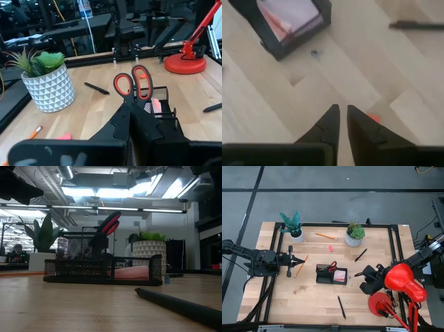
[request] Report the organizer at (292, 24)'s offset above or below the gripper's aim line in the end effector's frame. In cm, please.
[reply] Up: 6.1 centimeters.
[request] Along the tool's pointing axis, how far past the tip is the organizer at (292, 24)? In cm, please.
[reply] 14.8 centimeters.
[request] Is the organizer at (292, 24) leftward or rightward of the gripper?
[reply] Left.
